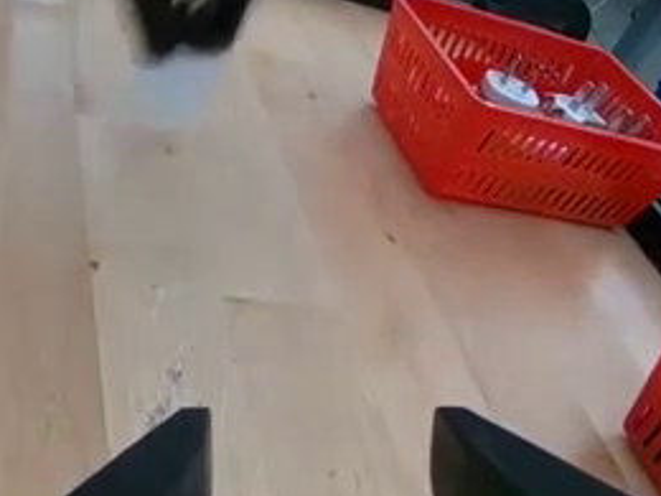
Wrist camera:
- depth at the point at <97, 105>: 34.5 cm.
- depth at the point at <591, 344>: 36.5 cm.
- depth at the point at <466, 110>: 38.4 cm.
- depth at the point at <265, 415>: 25.2 cm.
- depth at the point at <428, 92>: 40.8 cm.
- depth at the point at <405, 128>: 42.6 cm.
